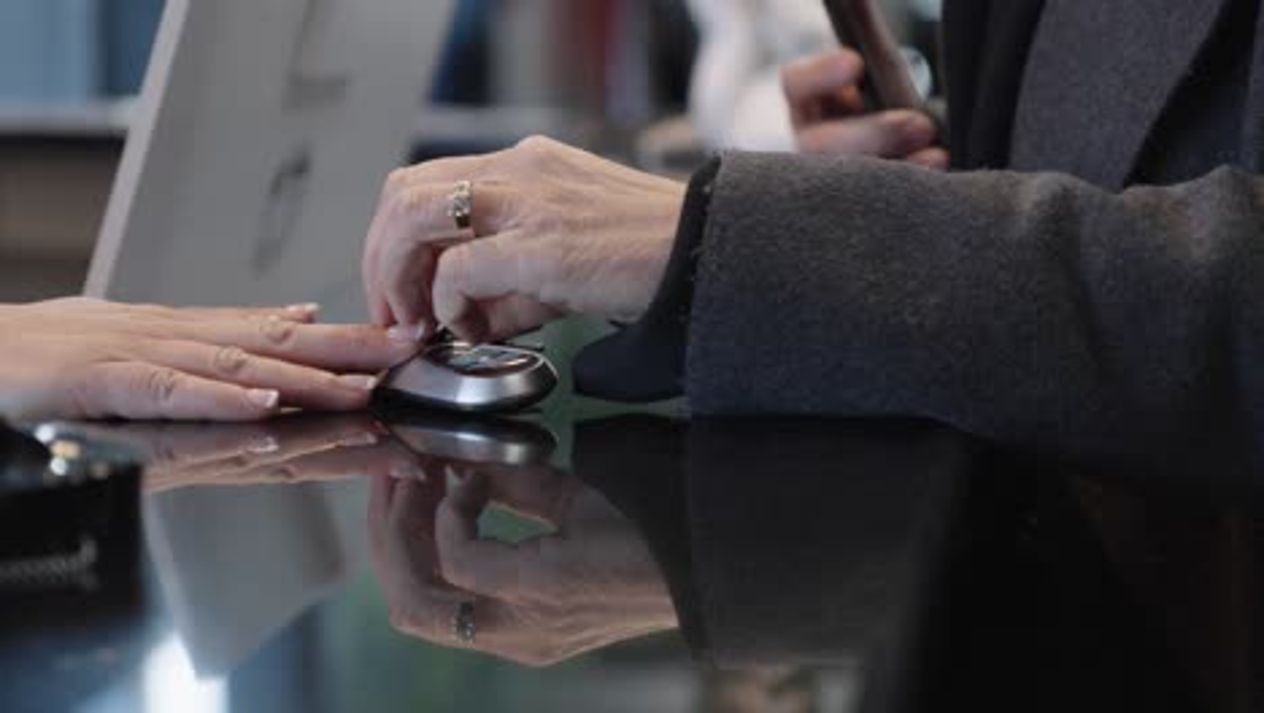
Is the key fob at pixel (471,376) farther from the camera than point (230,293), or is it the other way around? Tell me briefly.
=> That's point (230,293).
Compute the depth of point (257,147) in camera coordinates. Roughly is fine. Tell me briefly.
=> About 1.4 metres from the camera.
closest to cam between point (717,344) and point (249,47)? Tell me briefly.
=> I'd say point (717,344).
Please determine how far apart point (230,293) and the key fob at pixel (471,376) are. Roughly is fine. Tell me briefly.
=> Around 0.3 metres.
